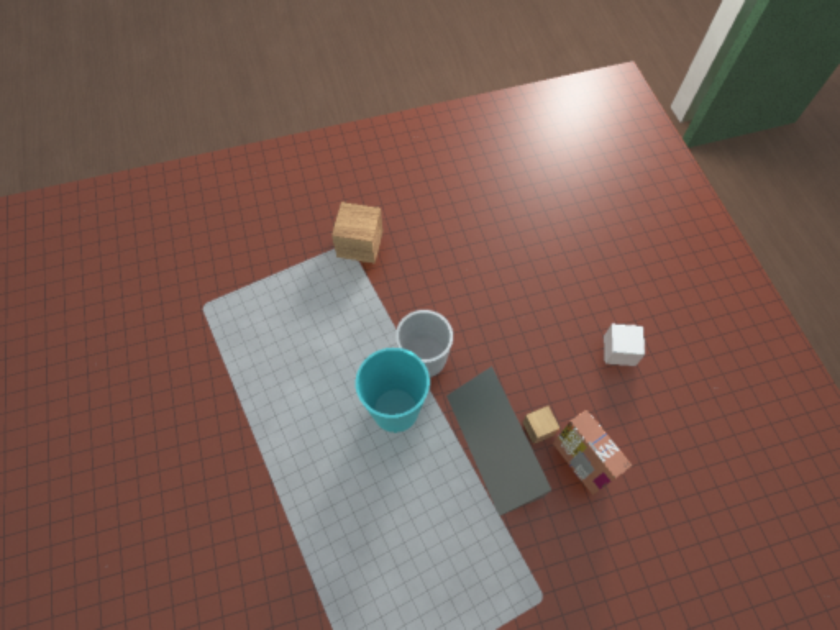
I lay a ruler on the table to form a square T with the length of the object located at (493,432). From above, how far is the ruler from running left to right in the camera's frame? 22 degrees
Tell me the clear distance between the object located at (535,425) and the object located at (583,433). 0.7 cm
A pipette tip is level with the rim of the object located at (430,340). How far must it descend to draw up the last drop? 5.9 cm
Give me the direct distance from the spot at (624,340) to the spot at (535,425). 15.3 cm
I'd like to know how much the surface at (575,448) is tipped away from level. 90 degrees
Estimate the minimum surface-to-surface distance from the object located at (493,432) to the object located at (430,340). 3.0 cm
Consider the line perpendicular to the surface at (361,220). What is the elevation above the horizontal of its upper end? 90 degrees
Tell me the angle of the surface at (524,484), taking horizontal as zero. 39 degrees
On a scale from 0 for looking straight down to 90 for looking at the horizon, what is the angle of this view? 26 degrees
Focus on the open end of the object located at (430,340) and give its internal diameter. 6.0 cm
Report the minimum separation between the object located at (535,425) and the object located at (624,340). 10.4 cm
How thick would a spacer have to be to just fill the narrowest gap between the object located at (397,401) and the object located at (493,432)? 3.6 cm
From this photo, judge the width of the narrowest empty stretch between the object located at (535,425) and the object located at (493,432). 1.6 cm
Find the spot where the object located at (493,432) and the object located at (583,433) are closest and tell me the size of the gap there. 3.7 cm
